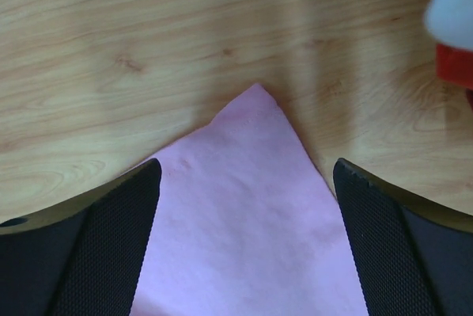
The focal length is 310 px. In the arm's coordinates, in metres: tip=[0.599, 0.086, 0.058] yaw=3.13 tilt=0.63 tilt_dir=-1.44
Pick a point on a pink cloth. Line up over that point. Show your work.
Pink cloth: pixel (248, 240)
Spot straight below the gripper: (253, 147)
Error right in the image: about -0.003 m
Error up in the image: about -0.064 m
Image right, in the arm's axes = (cos(yaw), sin(yaw)) = (cos(3.13), sin(3.13)) = (-1.000, 0.012)
Image up, in the arm's axes = (-sin(yaw), cos(yaw)) = (-0.012, -1.000)
Move = error right * image right + error up * image up = -0.003 * (-1.000, 0.012) + (-0.064) * (-0.012, -1.000) = (0.004, 0.064) m
Goal = tip + move = (0.599, 0.086) + (0.004, 0.064) = (0.603, 0.150) m
Distance to move = sqrt(0.004^2 + 0.064^2) = 0.064 m
Already lined up (within 0.02 m)? 0.064 >= 0.02, so no
